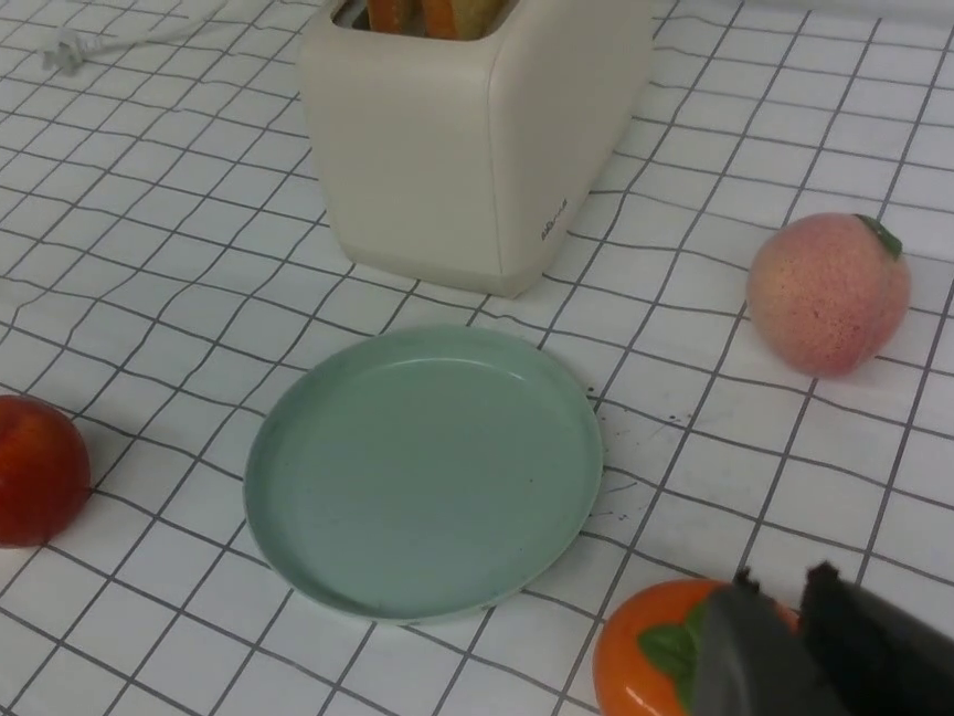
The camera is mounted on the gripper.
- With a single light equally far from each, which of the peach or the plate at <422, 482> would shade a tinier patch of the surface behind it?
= the peach
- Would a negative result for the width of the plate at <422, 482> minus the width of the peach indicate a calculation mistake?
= yes
